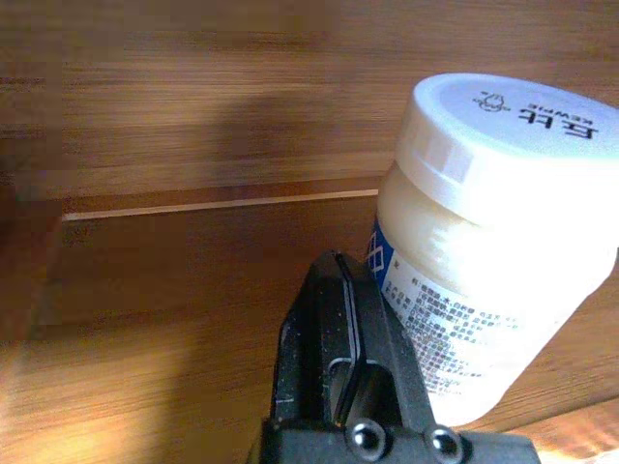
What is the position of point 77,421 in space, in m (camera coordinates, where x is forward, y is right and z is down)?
(0.124, -0.077, 0.063)

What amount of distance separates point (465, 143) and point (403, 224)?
21 millimetres

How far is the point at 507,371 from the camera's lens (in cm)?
9.9

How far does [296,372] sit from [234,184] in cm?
18.4

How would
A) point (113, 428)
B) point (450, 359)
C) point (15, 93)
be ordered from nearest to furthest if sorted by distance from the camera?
point (450, 359)
point (113, 428)
point (15, 93)

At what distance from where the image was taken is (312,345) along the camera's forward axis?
7.1 cm

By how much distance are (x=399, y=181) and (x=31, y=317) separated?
15.9 cm

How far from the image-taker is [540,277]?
71mm

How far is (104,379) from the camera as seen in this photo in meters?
0.136

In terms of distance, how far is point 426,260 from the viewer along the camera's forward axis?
0.254ft

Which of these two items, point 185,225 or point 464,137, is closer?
point 464,137

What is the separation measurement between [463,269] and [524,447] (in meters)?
0.032

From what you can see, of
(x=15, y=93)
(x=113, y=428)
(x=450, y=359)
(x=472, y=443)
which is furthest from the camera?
(x=15, y=93)

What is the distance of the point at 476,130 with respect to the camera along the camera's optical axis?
0.066 m

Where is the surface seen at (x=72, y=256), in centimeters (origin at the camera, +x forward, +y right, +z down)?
(18.3, -11.6, 1.1)

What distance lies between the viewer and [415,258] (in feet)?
0.259

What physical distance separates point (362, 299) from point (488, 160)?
0.037 meters

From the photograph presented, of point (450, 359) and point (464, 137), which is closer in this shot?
point (464, 137)

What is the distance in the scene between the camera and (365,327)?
7.5 centimetres

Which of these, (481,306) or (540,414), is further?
(540,414)

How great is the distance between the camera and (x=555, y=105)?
0.266ft

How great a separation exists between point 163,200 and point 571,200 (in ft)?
0.675

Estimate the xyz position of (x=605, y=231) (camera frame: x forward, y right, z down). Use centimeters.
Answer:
(6.7, 5.3, 0.0)
